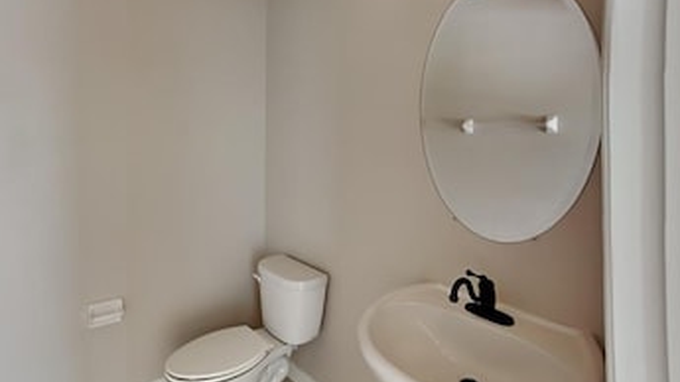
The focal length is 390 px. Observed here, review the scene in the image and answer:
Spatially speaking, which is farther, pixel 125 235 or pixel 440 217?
pixel 125 235

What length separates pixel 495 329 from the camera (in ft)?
3.72

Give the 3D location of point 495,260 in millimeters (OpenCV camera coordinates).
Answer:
(465, 193, 1215)

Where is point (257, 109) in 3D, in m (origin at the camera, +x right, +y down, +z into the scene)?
(-0.45, -0.47, 2.06)

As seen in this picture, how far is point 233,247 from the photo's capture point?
2.08 metres

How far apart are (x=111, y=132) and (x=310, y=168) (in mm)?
885

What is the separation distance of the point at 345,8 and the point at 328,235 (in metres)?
1.00

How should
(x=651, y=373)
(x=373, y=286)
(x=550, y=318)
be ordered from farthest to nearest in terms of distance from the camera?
(x=373, y=286) > (x=550, y=318) > (x=651, y=373)

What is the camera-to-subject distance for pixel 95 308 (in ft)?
5.60

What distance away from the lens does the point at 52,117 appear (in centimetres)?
150

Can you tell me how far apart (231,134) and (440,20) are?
3.95ft

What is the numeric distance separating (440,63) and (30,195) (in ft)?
5.35

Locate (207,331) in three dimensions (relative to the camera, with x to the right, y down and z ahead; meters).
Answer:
(-0.67, 0.68, 2.05)

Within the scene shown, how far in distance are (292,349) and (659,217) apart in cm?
180

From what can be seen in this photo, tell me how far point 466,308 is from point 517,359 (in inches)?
6.8

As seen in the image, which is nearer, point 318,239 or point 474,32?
point 474,32

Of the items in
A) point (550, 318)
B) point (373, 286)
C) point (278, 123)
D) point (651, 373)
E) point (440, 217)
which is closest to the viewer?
point (651, 373)

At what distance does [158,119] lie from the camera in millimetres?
1751

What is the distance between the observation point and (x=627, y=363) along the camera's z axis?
38 centimetres

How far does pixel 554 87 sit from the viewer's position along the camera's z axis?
1.04 m

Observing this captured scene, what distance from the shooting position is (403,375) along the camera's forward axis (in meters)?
0.96

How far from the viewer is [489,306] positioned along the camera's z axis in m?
1.18

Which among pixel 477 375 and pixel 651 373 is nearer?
pixel 651 373
